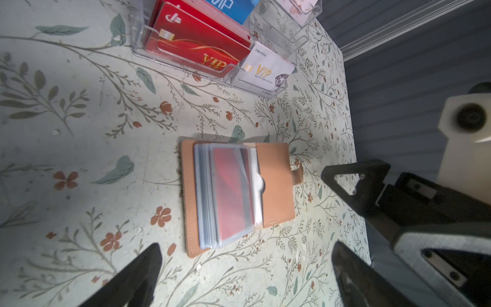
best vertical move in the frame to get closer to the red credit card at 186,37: up
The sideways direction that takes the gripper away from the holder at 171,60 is right.
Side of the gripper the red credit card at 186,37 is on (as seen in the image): left
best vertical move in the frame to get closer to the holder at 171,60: up
